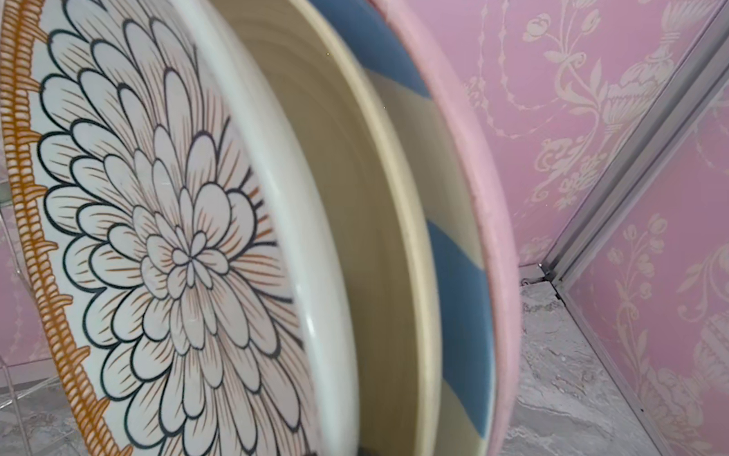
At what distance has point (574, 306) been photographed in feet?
2.248

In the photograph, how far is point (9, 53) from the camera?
17.4 cm

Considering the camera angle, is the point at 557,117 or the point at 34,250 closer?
the point at 34,250

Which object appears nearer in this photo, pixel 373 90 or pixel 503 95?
pixel 373 90

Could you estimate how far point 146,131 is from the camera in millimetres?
166

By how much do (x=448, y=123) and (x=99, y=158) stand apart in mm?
161

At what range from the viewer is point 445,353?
0.102 meters

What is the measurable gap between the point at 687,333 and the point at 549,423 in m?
0.188

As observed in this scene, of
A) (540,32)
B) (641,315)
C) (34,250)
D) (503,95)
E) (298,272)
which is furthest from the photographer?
(641,315)

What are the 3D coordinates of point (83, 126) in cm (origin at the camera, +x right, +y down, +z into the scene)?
(-11.6, -3.9, 18.2)

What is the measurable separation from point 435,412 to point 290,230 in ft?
0.143

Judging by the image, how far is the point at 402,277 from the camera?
3.68 inches

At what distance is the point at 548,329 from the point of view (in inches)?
24.82

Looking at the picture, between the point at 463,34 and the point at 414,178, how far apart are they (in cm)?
32.4

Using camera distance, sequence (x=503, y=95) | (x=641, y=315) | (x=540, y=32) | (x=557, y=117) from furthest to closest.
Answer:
(x=641, y=315) > (x=557, y=117) > (x=503, y=95) > (x=540, y=32)

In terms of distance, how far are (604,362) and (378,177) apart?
2.034 feet

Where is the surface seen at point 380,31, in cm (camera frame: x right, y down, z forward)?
(0.3, -3.6, 9.2)

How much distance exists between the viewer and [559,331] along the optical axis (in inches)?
24.87

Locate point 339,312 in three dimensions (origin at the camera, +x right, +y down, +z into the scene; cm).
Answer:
(-0.5, 1.4, 8.1)

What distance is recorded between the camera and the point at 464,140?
8.8 centimetres

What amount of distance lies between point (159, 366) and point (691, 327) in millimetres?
587

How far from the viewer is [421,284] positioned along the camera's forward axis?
8.7 cm

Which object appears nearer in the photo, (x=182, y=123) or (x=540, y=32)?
(x=182, y=123)
